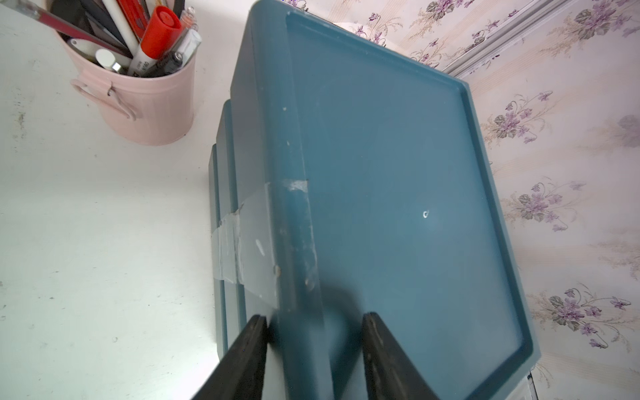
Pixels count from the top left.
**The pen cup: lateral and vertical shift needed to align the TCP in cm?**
Just 15.2 centimeters to the left and 6.5 centimeters up.

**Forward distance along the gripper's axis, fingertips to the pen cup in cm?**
About 15.0 centimeters, forward only.

